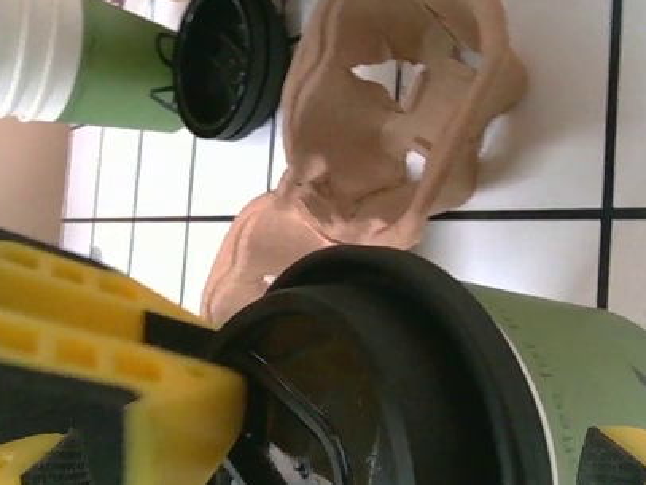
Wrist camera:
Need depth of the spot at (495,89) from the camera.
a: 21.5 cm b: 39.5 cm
a
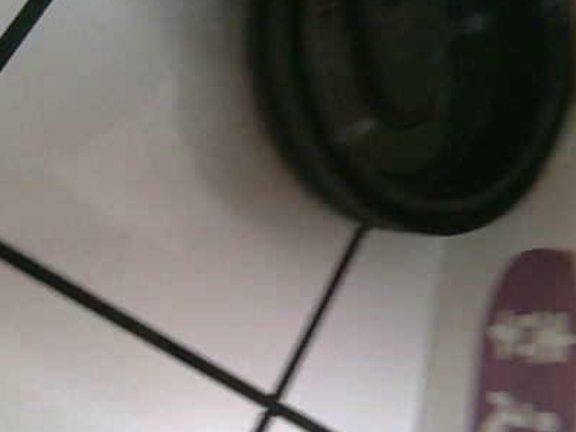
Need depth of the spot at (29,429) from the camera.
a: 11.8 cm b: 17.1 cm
a
